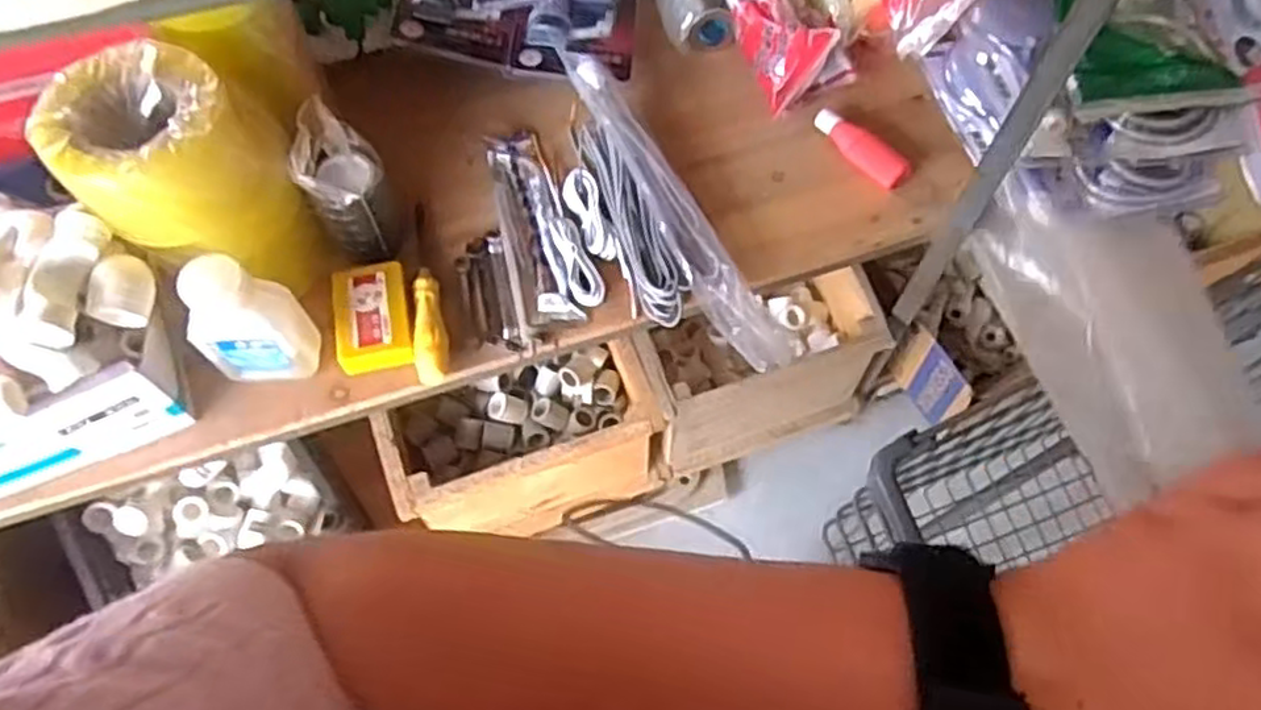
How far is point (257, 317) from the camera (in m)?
0.704
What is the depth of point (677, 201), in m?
0.824
